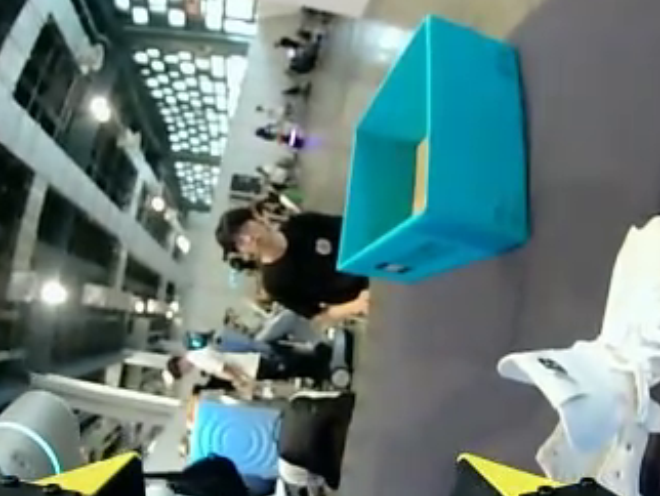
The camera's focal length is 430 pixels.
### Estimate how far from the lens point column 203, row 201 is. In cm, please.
Estimated at 756.2 centimeters.

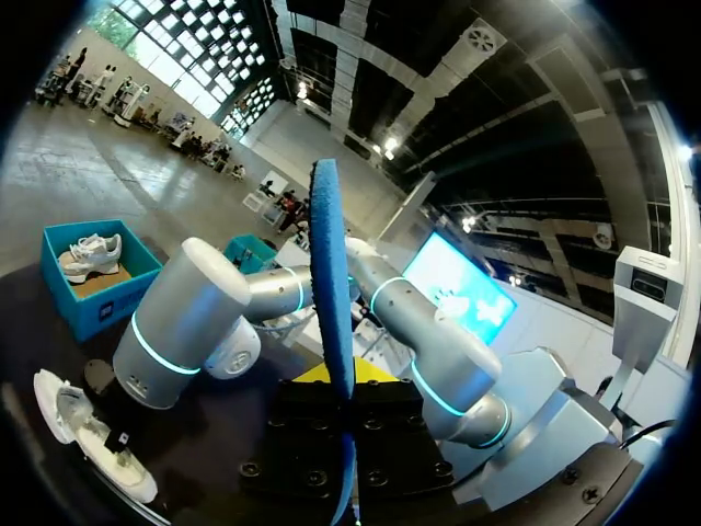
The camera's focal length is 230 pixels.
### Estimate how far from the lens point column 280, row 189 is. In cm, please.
Estimated at 756.0 centimeters.

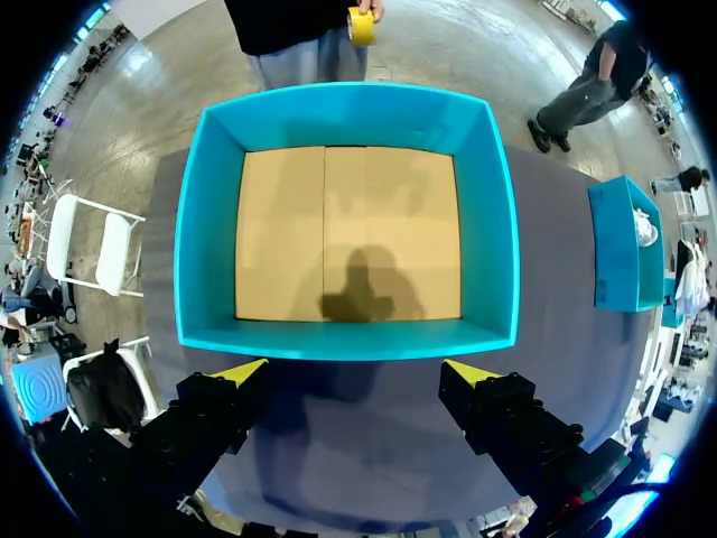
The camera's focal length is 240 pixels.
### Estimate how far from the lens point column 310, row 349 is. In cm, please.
Estimated at 21.4 centimeters.

